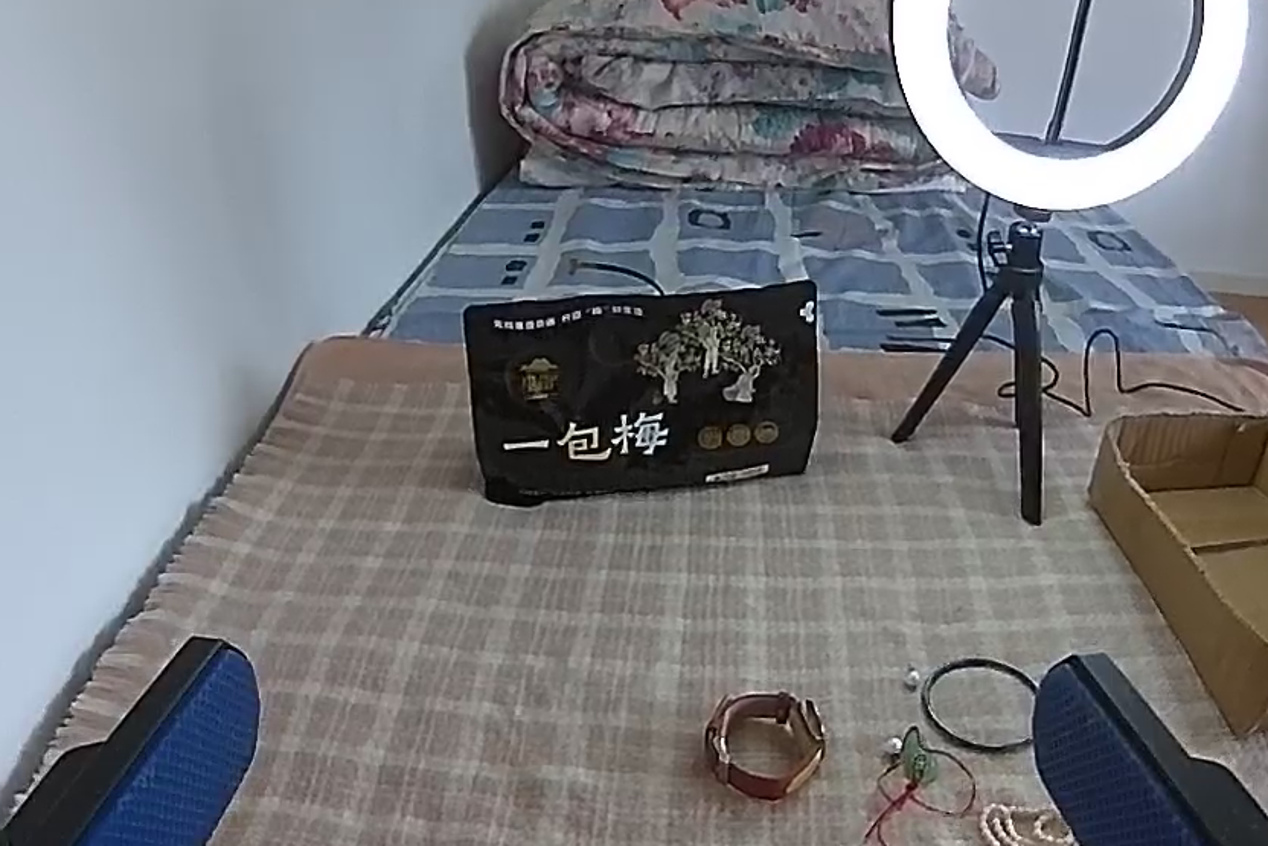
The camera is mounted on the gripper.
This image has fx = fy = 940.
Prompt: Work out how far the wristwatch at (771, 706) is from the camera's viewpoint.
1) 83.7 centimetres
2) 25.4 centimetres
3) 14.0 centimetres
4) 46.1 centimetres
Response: 4

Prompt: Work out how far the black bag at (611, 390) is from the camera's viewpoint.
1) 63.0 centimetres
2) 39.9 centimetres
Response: 1

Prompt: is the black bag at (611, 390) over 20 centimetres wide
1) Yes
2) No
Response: 2

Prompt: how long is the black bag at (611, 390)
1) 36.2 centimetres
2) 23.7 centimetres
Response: 2

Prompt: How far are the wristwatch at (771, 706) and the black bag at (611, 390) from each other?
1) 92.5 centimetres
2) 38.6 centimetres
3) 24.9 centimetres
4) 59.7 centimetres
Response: 3

